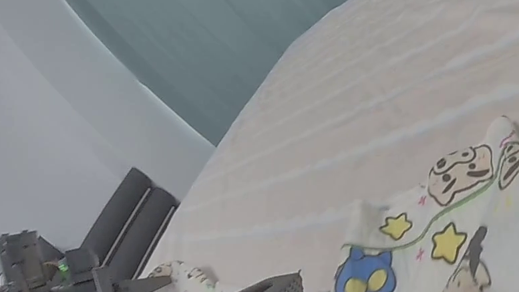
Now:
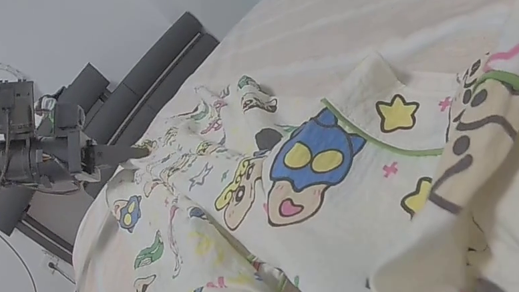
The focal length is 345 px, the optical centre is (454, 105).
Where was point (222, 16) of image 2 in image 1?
[171, 168]
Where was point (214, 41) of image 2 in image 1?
[169, 196]
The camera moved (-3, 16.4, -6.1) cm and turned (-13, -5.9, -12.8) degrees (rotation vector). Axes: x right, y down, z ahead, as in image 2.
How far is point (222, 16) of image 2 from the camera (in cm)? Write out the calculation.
In image 1: (171, 168)
Lens distortion: too large to triangulate
Depth by eye ≈ 196.6 cm
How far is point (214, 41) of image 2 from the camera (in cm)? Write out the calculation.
In image 1: (169, 196)
Lens distortion: too large to triangulate
Depth by eye ≈ 190.1 cm
